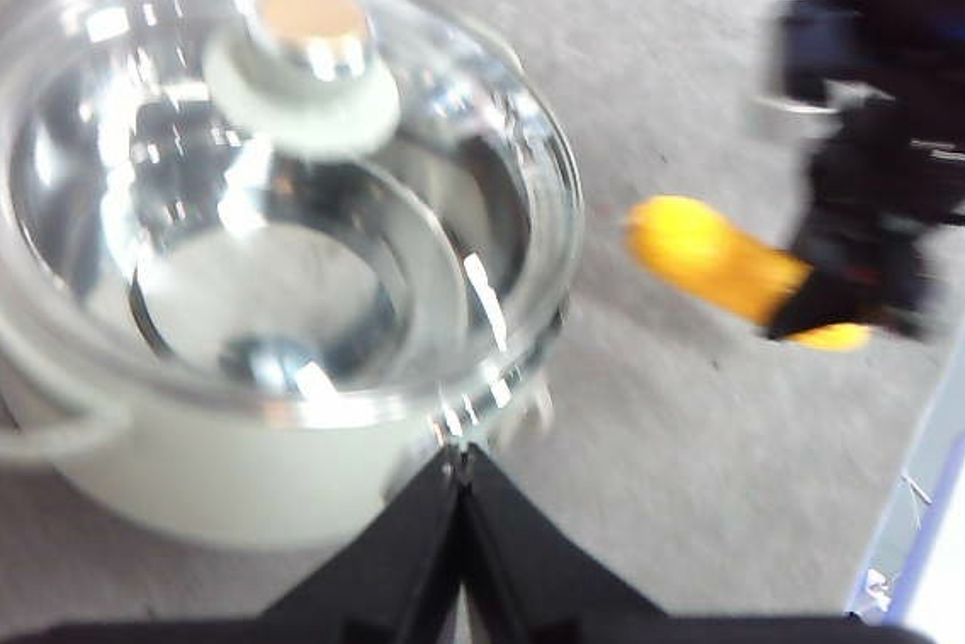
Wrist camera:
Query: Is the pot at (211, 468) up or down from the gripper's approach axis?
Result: Down.
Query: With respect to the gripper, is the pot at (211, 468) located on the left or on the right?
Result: Left.
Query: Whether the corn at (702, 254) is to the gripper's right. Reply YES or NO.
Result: YES.
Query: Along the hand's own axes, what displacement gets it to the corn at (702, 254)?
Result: Right 123 millimetres; down 37 millimetres; forward 263 millimetres.
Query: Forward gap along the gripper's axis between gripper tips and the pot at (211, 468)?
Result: 117 millimetres.
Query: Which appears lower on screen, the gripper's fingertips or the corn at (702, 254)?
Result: The gripper's fingertips.
